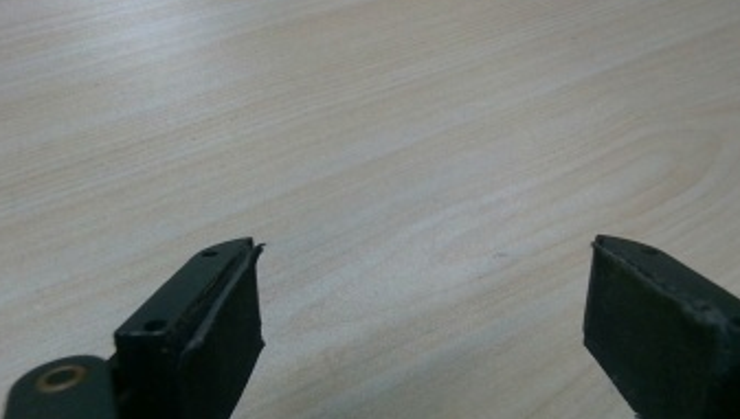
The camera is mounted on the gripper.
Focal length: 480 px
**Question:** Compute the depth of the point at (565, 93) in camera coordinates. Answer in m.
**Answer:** 0.19

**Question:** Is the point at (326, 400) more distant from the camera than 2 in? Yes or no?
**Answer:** yes

